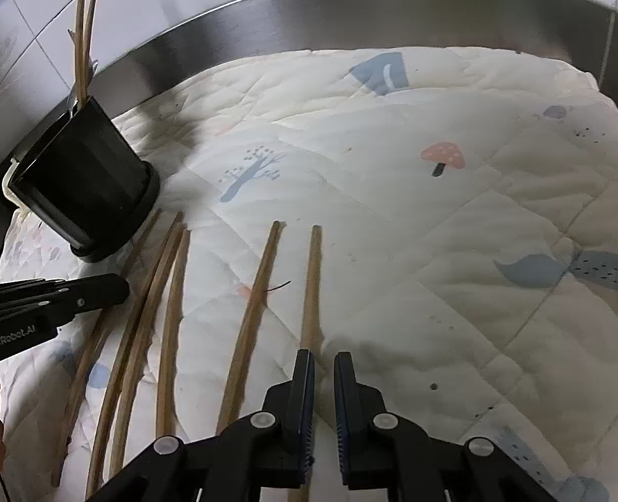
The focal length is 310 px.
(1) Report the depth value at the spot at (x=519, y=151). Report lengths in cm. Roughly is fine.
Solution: It's about 17 centimeters away.
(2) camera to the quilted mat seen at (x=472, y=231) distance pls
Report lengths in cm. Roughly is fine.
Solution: 15 centimeters or so.
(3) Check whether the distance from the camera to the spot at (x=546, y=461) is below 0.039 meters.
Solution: no
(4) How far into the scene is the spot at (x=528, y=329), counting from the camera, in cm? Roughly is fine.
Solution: 11 centimeters.
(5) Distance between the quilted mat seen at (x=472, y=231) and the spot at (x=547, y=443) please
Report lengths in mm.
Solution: Looks like 115 millimeters.
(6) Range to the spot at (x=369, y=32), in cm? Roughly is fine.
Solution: 23 centimeters.
